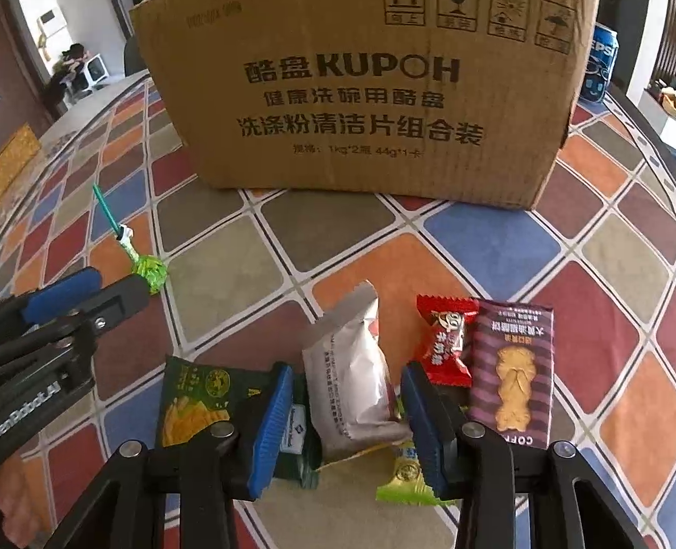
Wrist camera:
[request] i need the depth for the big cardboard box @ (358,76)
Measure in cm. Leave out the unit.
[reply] 12.7
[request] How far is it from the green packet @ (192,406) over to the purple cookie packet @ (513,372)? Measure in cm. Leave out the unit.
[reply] 14.4
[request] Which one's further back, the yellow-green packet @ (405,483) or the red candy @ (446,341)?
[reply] red candy
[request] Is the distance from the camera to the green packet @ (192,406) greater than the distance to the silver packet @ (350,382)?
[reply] Yep.
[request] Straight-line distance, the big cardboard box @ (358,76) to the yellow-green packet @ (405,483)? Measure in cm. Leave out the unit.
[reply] 17.2
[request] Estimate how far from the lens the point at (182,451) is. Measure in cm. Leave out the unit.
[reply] 6.5
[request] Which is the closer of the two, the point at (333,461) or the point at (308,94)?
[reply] point at (333,461)
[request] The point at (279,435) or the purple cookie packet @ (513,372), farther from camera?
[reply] purple cookie packet @ (513,372)
